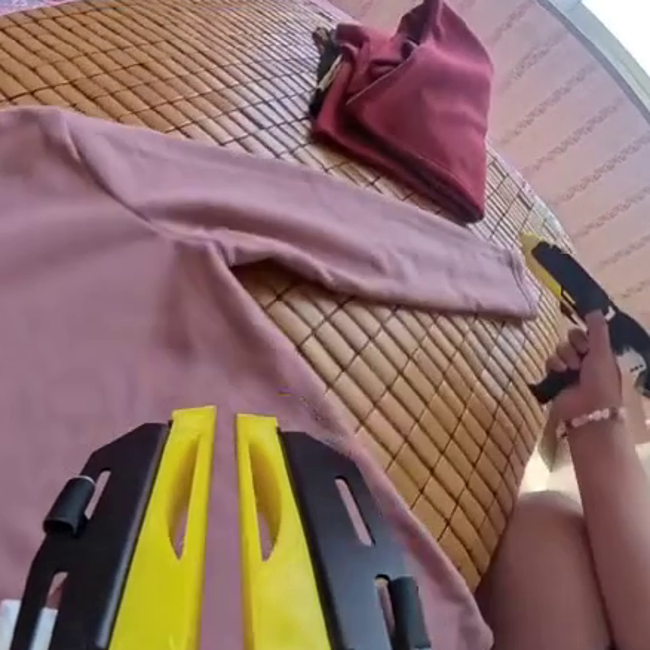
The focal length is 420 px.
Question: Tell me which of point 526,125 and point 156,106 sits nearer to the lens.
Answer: point 156,106

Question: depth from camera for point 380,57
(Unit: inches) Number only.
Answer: 20.4

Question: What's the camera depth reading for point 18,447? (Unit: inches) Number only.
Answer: 6.6

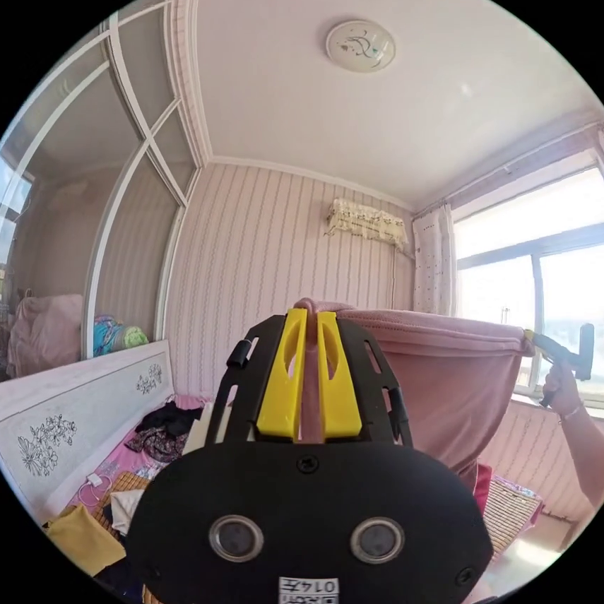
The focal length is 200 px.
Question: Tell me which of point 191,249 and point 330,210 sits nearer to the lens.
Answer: point 191,249

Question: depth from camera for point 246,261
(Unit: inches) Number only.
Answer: 80.9

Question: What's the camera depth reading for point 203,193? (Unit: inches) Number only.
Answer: 78.9

